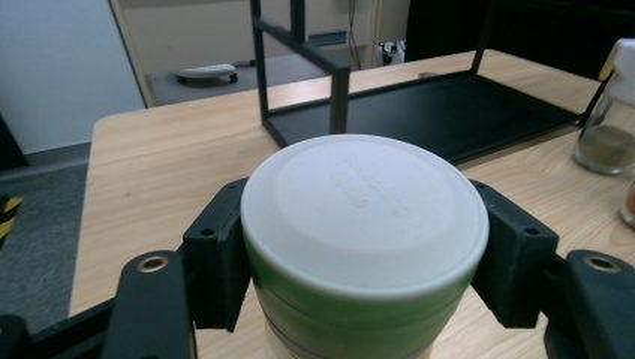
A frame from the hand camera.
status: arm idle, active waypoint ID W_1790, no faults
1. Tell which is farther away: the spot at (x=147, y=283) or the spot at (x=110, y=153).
the spot at (x=110, y=153)
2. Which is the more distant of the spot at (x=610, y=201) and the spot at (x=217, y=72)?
the spot at (x=217, y=72)
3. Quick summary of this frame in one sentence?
A wrist-camera view of a black gripper around a green container with a white top, above a light wood table with a black metal rack on it.
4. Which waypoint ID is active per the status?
Waypoint W_1790
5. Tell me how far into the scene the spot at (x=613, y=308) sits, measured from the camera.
5.1cm
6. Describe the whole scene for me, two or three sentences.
Two black gripper fingers are on either side of a round green container with a white top, over a light wood-grain table. A black metal rack stands on the table, and clear containers are partly visible at the right edge. Behind the table there's grey carpet and pale walls or panels, with a bit of yellow and black striped marking on the left.
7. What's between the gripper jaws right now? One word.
Container
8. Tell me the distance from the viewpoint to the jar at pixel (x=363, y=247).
6.8cm
